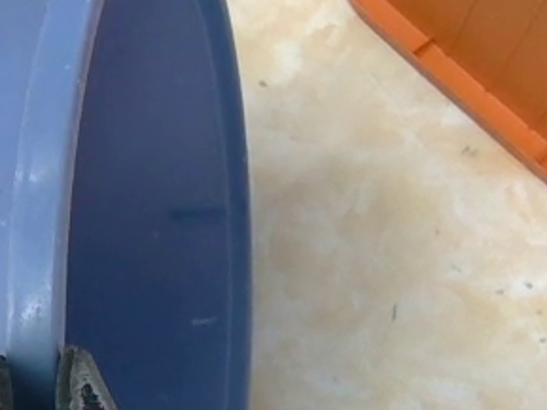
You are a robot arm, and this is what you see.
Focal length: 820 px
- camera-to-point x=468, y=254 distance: 15.4in
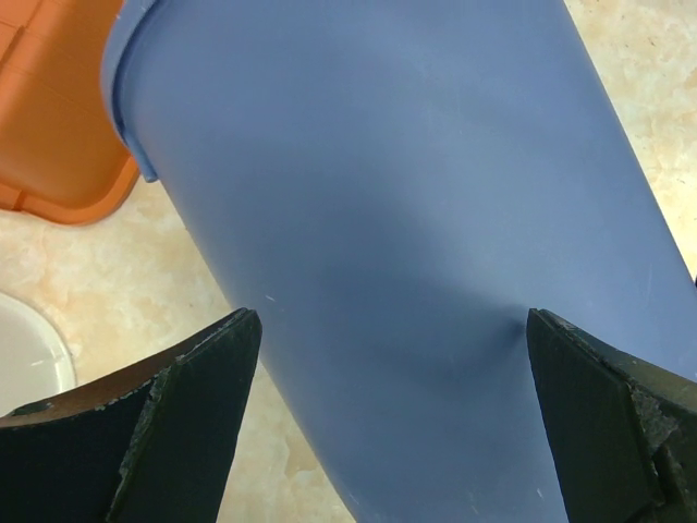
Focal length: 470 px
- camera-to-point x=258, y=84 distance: 6.6in
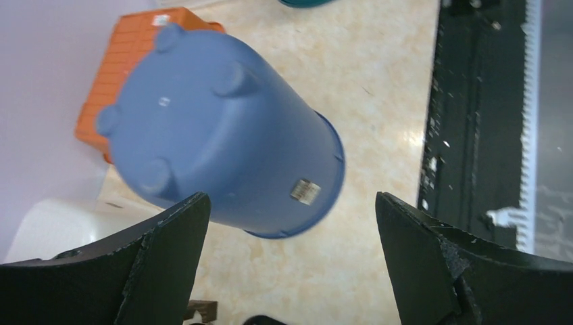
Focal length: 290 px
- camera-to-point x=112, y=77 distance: 24.9in
